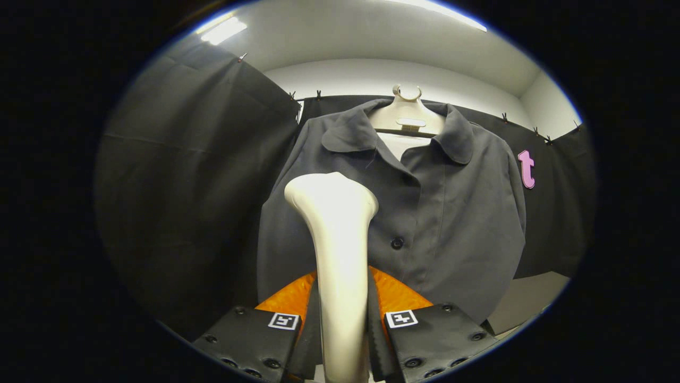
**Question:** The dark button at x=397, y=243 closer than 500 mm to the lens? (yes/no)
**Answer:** Yes.

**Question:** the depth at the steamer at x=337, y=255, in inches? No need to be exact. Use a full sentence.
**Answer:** Seen from the camera, the steamer at x=337, y=255 lies at a depth of 4 in.

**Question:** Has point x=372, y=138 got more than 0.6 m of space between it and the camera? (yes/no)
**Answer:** No.

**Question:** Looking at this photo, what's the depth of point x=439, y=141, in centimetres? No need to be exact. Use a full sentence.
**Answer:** Point x=439, y=141 lies at roughly 21 cm from the camera.

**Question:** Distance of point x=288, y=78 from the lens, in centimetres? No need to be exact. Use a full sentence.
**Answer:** From where the picture was taken, point x=288, y=78 is about 165 cm away.

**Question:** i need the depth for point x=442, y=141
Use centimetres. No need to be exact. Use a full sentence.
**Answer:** Point x=442, y=141 appears at a camera distance of 21 cm.

